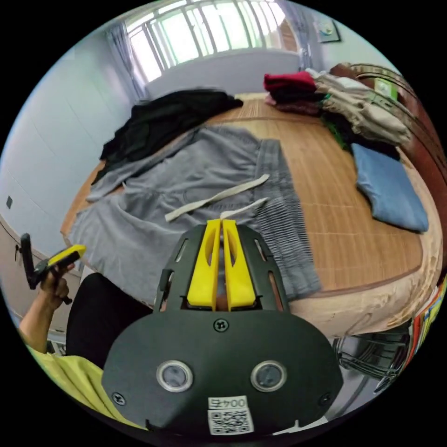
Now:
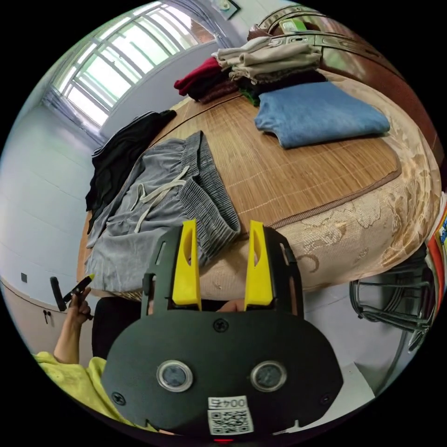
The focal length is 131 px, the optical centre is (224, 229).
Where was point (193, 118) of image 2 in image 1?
[268, 119]
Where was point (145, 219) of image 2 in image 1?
[189, 211]
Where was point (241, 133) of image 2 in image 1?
[329, 172]
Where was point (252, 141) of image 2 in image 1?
[340, 189]
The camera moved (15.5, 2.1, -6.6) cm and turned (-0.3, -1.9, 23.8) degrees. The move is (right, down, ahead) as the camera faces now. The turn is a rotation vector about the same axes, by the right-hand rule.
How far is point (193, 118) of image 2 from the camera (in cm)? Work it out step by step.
Match in image 1: (268, 119)
Lens distortion: too large to triangulate
Estimated depth ≈ 54.8 cm
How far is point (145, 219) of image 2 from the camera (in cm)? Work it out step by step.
Match in image 1: (189, 211)
Lens distortion: too large to triangulate
Estimated depth ≈ 33.6 cm
